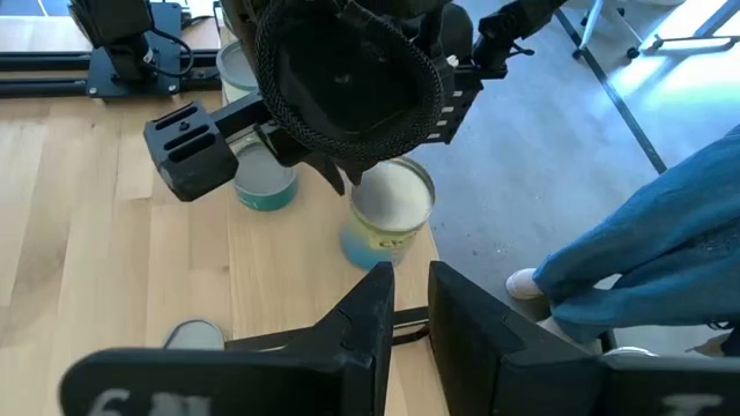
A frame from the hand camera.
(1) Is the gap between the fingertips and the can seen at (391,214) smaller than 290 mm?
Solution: yes
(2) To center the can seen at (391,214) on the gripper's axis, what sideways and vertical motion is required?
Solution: 4 mm to the right, 51 mm down
